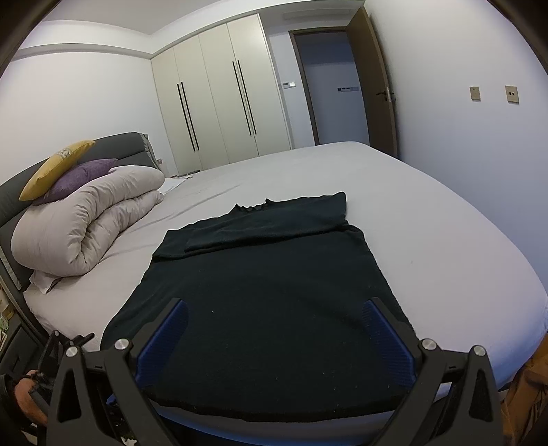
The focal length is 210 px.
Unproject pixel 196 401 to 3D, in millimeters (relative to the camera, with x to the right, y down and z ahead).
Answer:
(-79, 178, 143)

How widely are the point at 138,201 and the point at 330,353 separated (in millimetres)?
1091

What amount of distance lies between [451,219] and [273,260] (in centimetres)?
35.7

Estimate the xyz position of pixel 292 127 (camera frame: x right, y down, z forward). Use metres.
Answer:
(0.277, -1.424, 2.889)

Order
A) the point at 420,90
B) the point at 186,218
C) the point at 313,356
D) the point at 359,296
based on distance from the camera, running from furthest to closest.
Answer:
the point at 420,90, the point at 186,218, the point at 359,296, the point at 313,356

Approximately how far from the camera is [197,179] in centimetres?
148.0

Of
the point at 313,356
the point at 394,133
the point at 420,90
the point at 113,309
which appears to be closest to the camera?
the point at 313,356

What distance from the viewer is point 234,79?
217.4 centimetres

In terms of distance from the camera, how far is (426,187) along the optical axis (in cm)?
45.4

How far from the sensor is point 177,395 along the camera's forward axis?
0.488 ft

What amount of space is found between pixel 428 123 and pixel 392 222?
2076 mm

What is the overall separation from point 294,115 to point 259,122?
670mm

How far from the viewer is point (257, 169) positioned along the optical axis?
1174 mm

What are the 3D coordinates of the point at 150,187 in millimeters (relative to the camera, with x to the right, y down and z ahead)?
(-698, -212, 1031)

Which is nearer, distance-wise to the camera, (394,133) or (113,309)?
(113,309)

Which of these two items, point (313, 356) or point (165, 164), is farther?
point (165, 164)

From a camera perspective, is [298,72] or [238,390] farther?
[298,72]

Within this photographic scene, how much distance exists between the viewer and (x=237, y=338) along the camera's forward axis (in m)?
0.215

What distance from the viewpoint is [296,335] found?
0.203 meters

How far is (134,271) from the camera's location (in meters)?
0.453

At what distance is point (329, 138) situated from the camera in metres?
3.447

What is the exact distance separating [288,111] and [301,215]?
2.837 meters

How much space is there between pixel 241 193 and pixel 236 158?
83.35 inches
